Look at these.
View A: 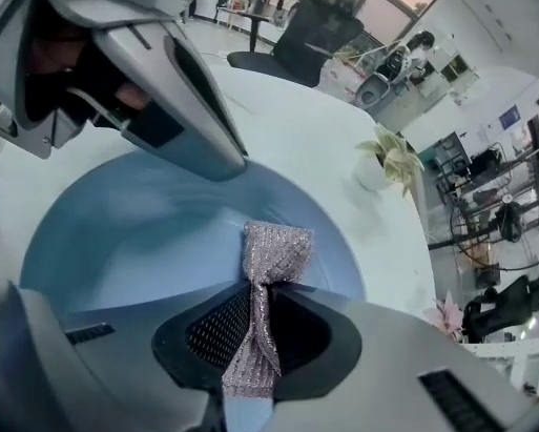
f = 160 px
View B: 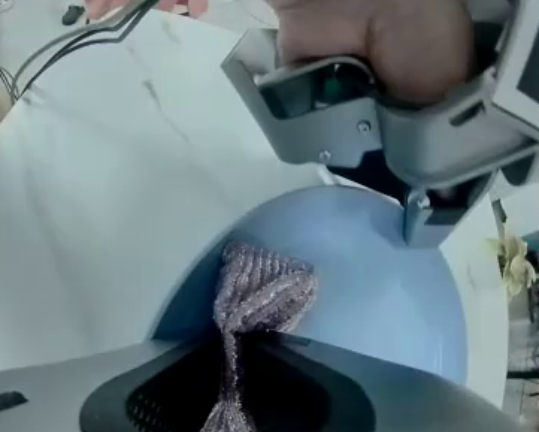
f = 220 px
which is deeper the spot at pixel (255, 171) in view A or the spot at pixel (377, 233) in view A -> the spot at pixel (377, 233) in view A
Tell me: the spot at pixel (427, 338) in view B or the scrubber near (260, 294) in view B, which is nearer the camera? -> the scrubber near (260, 294) in view B
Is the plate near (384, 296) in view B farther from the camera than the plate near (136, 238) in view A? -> yes
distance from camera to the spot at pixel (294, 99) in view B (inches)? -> 3.3 in
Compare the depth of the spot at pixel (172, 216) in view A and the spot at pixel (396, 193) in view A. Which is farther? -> the spot at pixel (396, 193) in view A
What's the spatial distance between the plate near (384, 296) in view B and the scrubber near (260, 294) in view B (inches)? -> 4.2 in
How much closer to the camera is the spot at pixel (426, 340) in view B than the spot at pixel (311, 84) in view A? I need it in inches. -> 28.1 in
